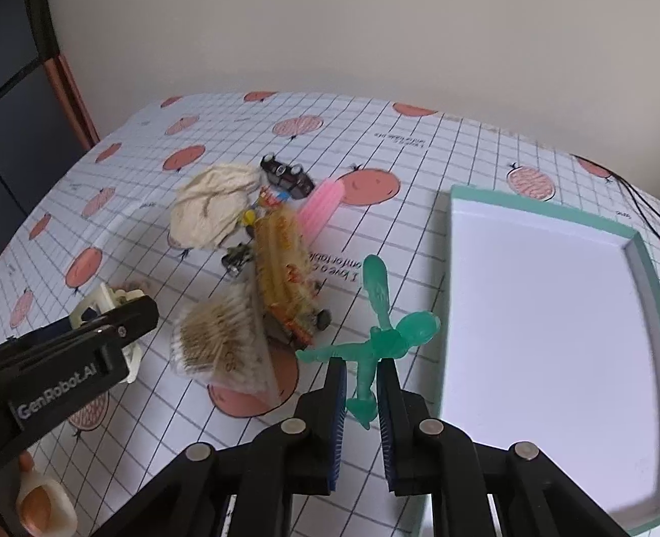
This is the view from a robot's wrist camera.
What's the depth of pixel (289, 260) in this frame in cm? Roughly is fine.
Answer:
19 cm
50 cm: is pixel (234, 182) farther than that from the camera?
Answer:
nope
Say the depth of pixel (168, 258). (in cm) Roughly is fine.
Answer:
29 cm
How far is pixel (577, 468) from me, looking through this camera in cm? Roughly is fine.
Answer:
13 cm
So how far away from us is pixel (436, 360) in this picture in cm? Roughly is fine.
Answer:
20 cm
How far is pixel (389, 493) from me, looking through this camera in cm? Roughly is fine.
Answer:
15 cm
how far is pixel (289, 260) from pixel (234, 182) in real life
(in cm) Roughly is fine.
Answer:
14 cm
